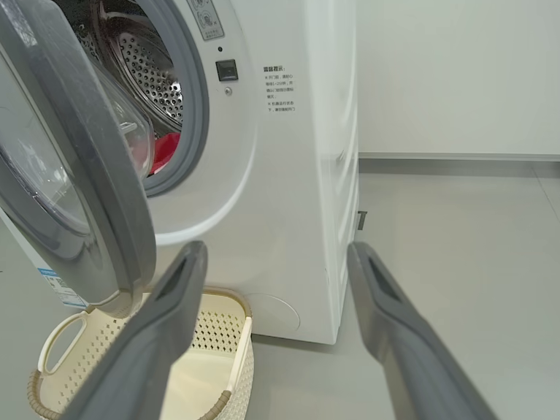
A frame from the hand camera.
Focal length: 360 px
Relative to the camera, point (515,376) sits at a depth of 0.450 meters.
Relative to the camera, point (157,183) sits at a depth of 0.417 meters.
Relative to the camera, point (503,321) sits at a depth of 0.517 meters.
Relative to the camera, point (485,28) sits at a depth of 0.676 meters.
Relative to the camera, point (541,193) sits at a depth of 0.749 meters.
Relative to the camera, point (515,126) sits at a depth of 0.757 meters.
